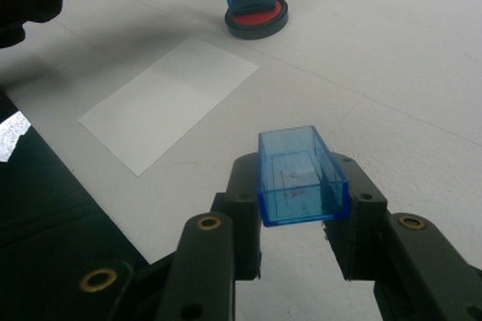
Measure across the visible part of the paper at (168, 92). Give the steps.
True size ≈ 14.6 cm
Edges: (109, 147), (218, 48)
Size in pixels = sqrt((218 - 109)^2 + (147 - 48)^2) = 147 px
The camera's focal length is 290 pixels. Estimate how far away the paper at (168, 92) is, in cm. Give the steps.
Distance = focal length * true size / size in pixels = 290 * 14.6 / 147 = 28.8 cm
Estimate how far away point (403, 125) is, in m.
0.216
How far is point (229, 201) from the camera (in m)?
0.076
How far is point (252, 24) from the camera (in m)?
0.297
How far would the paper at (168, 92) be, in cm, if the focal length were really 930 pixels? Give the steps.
Distance = focal length * true size / size in pixels = 930 * 14.6 / 147 = 92.4 cm
